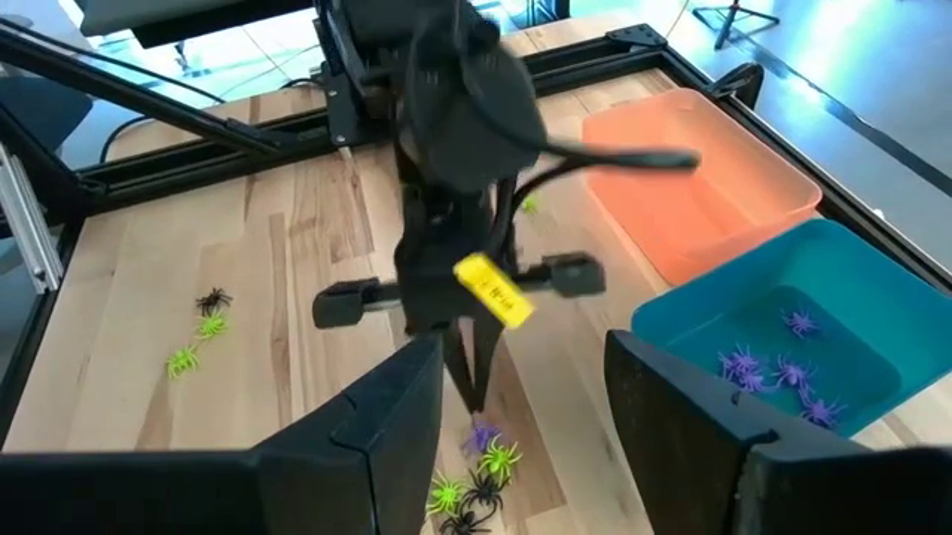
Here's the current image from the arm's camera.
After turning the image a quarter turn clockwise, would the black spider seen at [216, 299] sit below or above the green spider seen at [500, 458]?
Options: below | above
above
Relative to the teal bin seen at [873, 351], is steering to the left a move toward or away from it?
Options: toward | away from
away from
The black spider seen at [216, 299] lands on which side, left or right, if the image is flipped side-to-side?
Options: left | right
right
